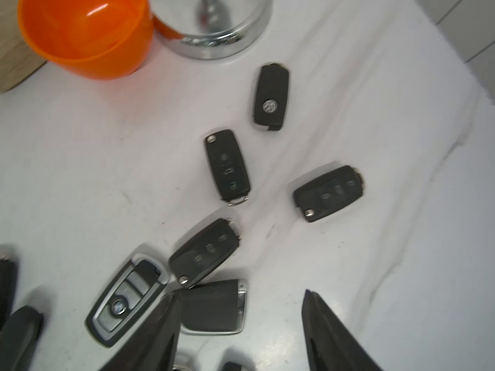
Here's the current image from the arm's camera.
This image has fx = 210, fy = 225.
The left-right offset of the black fob with respect to the end effector is 0.035 m left.
Aligning the TCP with the chrome-framed key at 127,299 requires a shift to the left.
Viewed through the wrist-mounted camera, the silver-trimmed car key at 210,308 is displaced vertically from the gripper's boresight by 0.082 m down.
From the hand's current position, the silver-trimmed car key at 210,308 is to the left.
